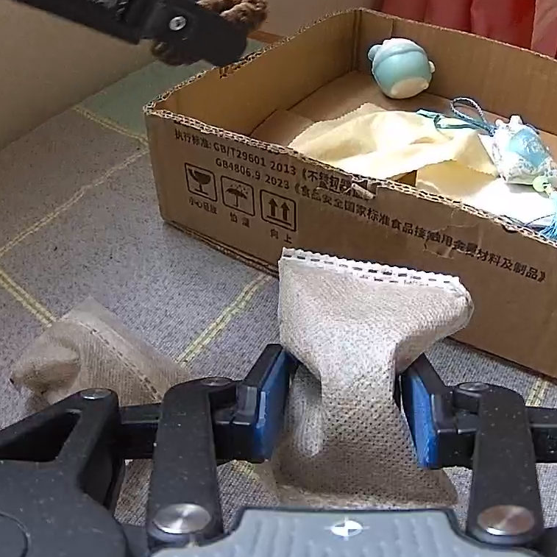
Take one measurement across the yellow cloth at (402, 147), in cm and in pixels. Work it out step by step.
Real span ~ 12.9 cm
Edge pixels: (309, 127), (495, 167)
Span in the image = sqrt((495 - 309)**2 + (167 - 127)**2) = 190 px
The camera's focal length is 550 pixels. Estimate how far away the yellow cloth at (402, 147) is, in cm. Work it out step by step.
Depth = focal length * real span / span in the image = 550 * 12.9 / 190 = 37.3 cm
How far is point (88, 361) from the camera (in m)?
0.214
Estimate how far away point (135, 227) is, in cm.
31.8
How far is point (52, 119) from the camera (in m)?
0.409
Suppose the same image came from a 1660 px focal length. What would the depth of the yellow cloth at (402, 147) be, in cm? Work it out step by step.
Depth = focal length * real span / span in the image = 1660 * 12.9 / 190 = 112.7 cm
